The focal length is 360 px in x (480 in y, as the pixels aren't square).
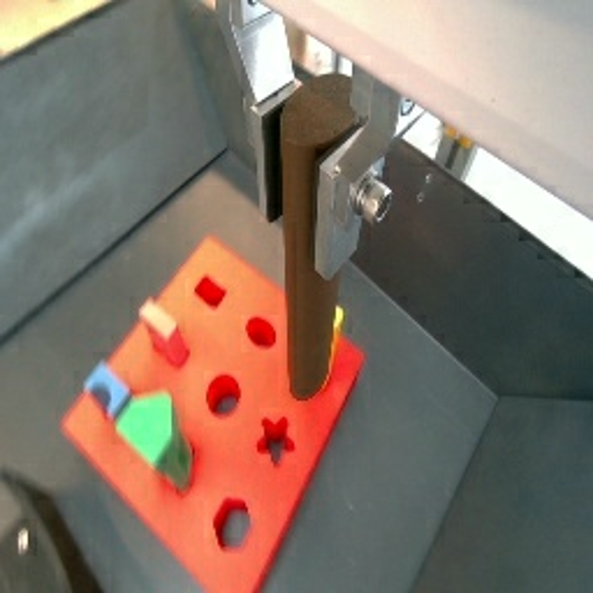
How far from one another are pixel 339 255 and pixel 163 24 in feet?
1.80

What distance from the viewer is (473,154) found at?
1.418ft

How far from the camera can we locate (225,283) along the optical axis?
0.44 meters

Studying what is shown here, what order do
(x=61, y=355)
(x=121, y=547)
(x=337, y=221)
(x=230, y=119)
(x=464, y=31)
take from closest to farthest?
1. (x=464, y=31)
2. (x=337, y=221)
3. (x=121, y=547)
4. (x=61, y=355)
5. (x=230, y=119)

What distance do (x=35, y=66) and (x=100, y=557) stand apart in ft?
1.50

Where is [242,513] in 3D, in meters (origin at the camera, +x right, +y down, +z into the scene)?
(-0.049, 0.167, 0.371)

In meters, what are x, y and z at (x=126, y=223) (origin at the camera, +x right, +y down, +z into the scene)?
(-0.238, -0.080, 0.523)

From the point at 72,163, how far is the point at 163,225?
131 millimetres

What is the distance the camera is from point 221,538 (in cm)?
35.6

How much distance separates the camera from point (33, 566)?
35.0cm

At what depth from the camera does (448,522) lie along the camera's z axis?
14.77 inches

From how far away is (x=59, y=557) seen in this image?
0.31 metres

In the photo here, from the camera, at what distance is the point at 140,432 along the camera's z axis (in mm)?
264

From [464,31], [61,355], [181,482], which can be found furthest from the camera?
[61,355]

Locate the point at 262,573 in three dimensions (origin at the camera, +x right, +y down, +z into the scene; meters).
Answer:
(-0.024, 0.186, 0.322)

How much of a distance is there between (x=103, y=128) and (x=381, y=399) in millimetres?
468

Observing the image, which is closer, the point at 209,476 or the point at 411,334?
the point at 209,476

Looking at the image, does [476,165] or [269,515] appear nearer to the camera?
[269,515]

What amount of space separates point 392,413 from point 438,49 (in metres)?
0.40

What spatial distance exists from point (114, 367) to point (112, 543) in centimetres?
13.4

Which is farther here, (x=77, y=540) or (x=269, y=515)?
(x=77, y=540)

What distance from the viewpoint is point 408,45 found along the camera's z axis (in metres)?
0.07

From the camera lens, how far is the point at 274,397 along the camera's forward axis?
383 millimetres
